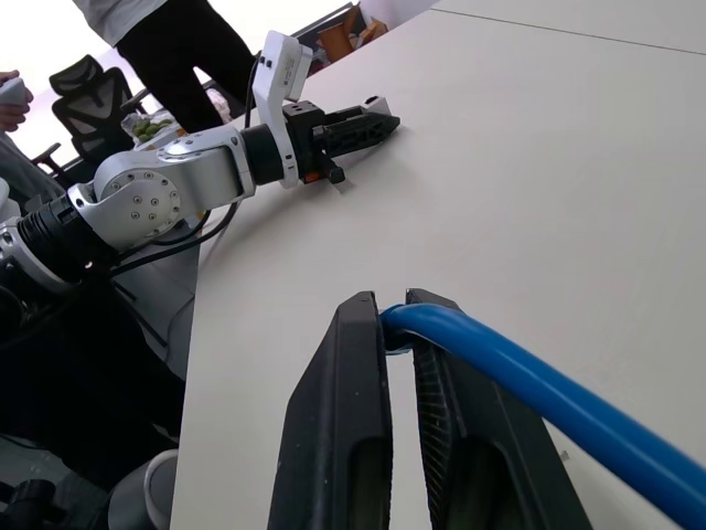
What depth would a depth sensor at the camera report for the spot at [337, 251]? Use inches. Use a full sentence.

The camera sees the spot at [337, 251] at a depth of 12.0 inches.

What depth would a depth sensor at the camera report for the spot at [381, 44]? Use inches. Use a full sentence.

The camera sees the spot at [381, 44] at a depth of 24.9 inches.

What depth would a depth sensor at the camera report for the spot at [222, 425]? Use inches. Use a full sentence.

The camera sees the spot at [222, 425] at a depth of 9.3 inches.

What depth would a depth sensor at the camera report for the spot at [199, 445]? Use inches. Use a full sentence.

The camera sees the spot at [199, 445] at a depth of 9.2 inches.

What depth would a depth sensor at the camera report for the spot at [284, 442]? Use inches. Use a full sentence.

The camera sees the spot at [284, 442] at a depth of 2.6 inches.

